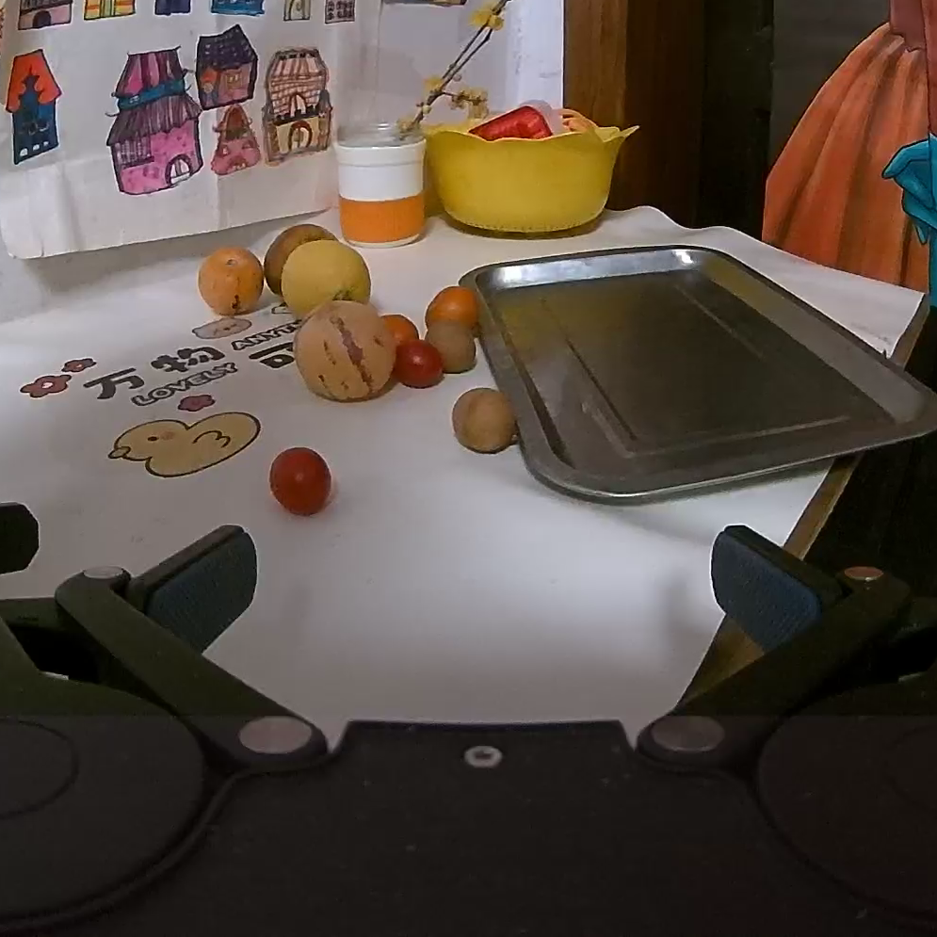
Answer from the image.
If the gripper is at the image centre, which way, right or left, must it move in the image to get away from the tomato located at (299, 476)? Right
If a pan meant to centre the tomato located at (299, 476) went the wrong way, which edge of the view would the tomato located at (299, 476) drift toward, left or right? Left
